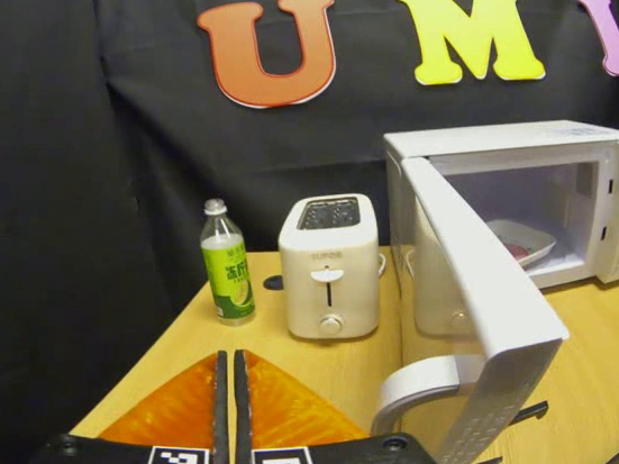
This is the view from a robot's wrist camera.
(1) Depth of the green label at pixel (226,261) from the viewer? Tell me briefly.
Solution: Maybe 46.4 cm.
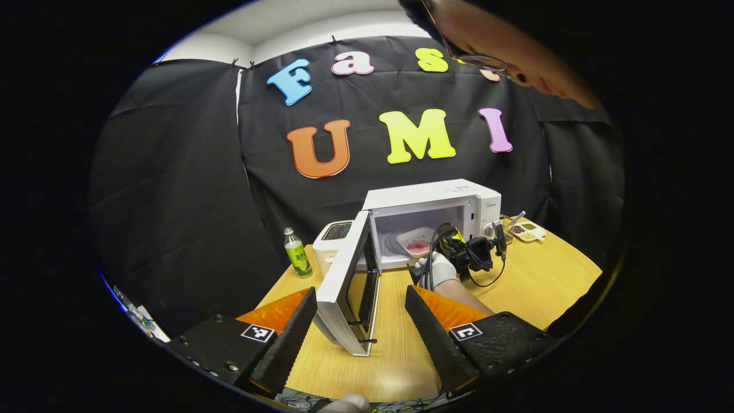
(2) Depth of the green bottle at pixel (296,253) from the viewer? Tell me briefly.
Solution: Maybe 54.4 cm.
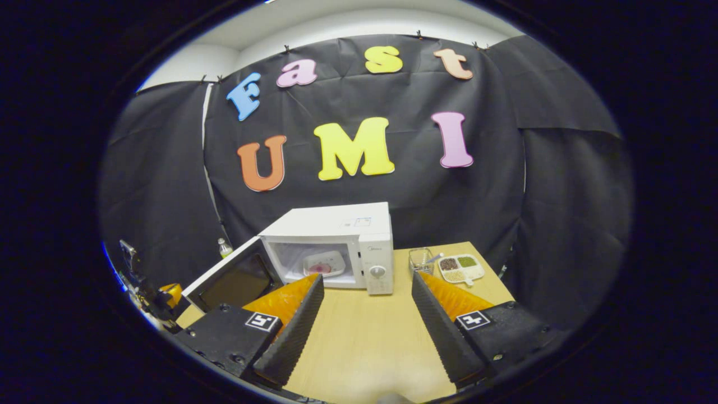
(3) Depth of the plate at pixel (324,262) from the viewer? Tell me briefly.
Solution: Maybe 64.1 cm.
